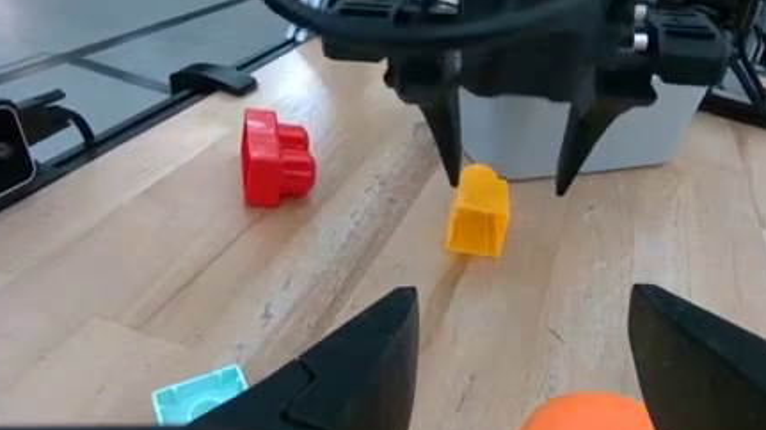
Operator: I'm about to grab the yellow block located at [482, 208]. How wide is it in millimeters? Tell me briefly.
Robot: The real-world width of the yellow block located at [482, 208] is close to 31 millimetres.
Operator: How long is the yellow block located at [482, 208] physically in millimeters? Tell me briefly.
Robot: Measured end to end, the yellow block located at [482, 208] is approximately 51 millimetres.
